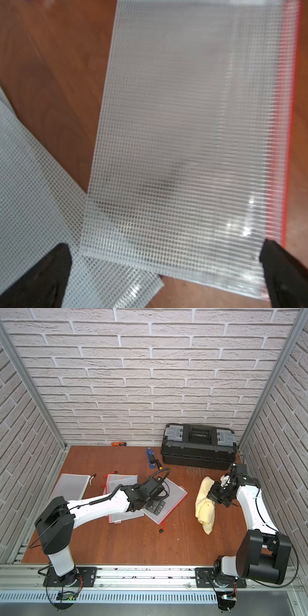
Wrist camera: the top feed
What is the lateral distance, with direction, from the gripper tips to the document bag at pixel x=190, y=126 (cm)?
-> 1.9cm to the right
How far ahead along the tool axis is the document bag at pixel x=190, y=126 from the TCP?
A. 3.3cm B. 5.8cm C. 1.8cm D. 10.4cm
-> D. 10.4cm
